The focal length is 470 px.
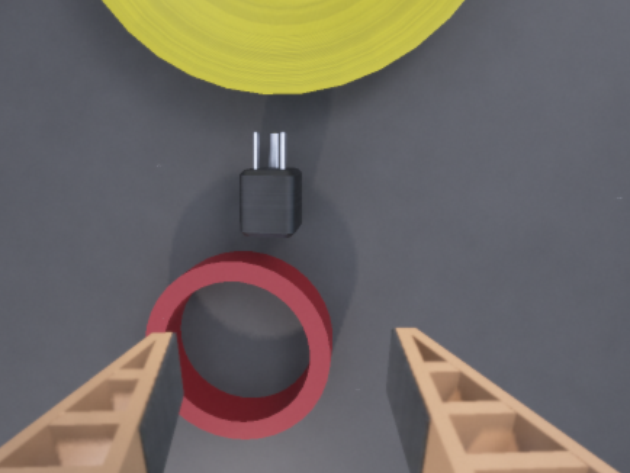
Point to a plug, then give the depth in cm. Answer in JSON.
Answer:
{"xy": [270, 195], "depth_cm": 20.9}

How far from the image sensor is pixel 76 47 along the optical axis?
23.8 centimetres

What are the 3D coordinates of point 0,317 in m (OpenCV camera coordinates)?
(-0.187, 0.048, 0.272)

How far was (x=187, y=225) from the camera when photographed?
251 millimetres

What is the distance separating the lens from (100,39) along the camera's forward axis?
0.236 m

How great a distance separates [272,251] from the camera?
0.818ft

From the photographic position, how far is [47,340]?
272 millimetres

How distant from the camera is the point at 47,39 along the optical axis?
0.782ft

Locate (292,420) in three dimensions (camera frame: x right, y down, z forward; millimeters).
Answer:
(-12, 94, 240)

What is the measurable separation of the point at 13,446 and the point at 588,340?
254 millimetres

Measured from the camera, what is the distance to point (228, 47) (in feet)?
0.708

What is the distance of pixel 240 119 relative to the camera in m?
0.238
